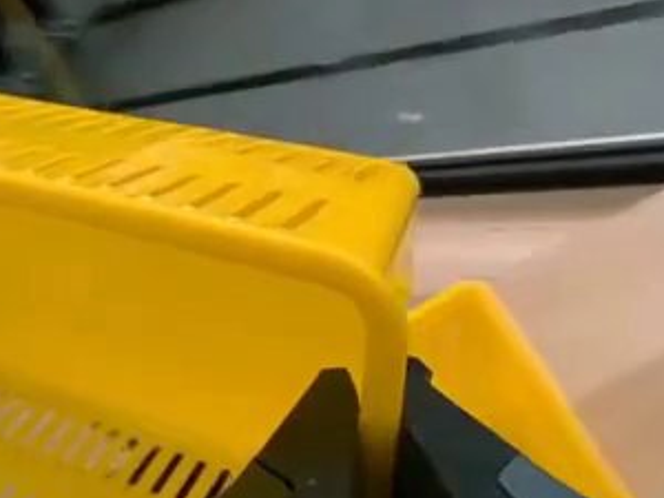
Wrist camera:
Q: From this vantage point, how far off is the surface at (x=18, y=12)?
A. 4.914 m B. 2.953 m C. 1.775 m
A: B.
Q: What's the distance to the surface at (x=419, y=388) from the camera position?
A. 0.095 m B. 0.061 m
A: A.
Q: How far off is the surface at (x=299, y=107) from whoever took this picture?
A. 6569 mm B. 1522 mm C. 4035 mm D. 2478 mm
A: D.
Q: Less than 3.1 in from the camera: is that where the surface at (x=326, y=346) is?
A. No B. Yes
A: A.
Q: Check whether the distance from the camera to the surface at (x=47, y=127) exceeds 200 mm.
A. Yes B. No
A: B.
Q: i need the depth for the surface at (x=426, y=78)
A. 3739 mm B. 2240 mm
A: B.
